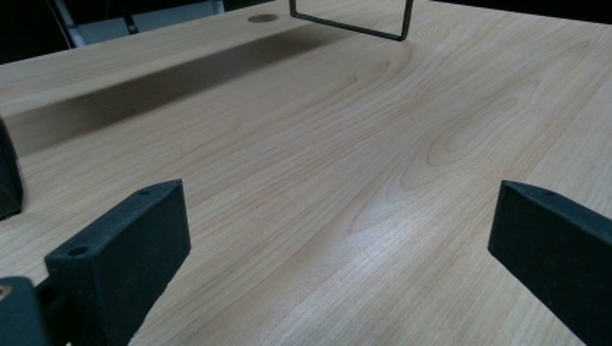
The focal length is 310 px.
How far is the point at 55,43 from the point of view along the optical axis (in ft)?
4.637

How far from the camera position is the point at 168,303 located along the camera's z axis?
0.123 metres

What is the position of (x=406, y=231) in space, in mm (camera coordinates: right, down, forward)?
(47, 27, 148)

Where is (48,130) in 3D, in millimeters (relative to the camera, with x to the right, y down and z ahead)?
(-187, -31, 226)

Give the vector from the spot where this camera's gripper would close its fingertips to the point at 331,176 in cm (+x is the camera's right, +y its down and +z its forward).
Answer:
(0.5, -0.6, 6.6)

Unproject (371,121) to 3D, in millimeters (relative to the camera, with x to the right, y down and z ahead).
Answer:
(47, -37, 224)

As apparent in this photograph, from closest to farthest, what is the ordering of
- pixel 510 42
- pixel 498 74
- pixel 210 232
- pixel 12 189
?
pixel 210 232 < pixel 12 189 < pixel 498 74 < pixel 510 42

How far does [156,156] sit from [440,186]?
6.74 inches

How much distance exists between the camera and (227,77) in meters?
0.290

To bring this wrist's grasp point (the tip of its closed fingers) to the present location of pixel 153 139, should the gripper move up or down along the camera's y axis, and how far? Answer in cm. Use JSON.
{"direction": "up", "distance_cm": 3.1}

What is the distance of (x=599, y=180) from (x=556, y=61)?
7.49 inches

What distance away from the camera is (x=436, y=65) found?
0.983ft

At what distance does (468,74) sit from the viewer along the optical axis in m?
0.282

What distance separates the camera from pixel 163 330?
0.114 m

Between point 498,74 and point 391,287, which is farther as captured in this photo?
point 498,74

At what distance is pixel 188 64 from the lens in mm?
322

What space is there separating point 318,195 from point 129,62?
11.15 inches

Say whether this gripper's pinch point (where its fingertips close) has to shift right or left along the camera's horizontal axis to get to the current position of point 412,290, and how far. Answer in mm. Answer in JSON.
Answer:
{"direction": "right", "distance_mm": 33}

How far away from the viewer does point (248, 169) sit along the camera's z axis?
18.6cm

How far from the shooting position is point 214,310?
0.394 ft

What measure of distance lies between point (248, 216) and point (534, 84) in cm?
26.5

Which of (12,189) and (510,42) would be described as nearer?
(12,189)

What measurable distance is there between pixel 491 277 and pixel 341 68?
8.96 inches

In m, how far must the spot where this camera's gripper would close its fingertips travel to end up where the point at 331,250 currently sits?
0.038

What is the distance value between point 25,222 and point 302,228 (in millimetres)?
140

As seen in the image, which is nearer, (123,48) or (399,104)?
(399,104)

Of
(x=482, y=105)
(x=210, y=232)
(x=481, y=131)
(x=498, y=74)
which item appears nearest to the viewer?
(x=210, y=232)
